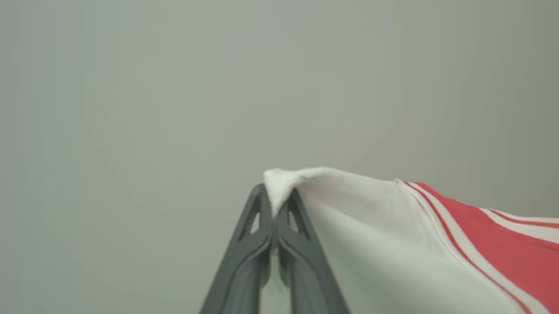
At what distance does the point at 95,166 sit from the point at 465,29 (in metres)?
0.544

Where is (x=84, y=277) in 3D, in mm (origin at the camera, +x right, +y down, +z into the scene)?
(-265, 163, 395)

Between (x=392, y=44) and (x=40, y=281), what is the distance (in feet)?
1.904

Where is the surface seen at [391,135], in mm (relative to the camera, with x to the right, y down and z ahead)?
(159, -31, 457)

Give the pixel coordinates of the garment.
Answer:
(429, 271)

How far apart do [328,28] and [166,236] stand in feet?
1.169

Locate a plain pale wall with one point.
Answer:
[172, 80]

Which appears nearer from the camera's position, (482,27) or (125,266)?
(125,266)

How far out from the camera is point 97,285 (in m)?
0.398

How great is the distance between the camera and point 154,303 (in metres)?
0.412

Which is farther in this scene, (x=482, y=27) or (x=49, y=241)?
(x=482, y=27)

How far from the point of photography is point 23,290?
38.8 cm

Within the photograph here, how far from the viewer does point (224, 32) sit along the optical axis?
410mm

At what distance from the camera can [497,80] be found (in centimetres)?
46.9

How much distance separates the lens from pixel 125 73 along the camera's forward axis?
39.7 cm

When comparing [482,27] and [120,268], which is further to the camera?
[482,27]

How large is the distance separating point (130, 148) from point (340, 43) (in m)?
0.316

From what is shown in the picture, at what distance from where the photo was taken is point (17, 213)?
15.21 inches

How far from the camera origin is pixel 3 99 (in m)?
0.379
